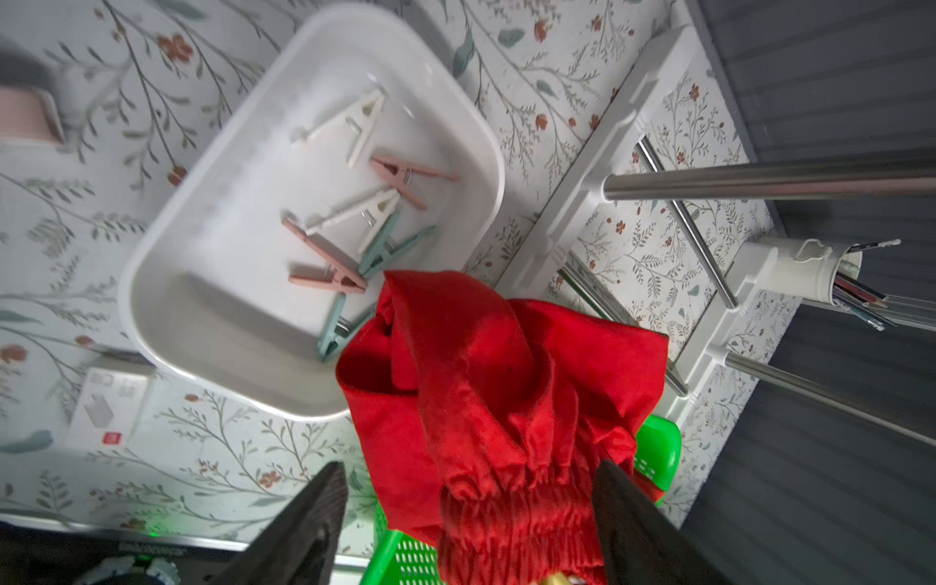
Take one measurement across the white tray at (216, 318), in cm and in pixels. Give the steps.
True size ≈ 24.0 cm
Opposite edges: (198, 383), (443, 67)
Size in the image = √((443 − 198)² + (383 − 67)²) = 400 px
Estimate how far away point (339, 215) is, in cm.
26.1
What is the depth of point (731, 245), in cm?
54.6
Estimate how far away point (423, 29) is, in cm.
26.6
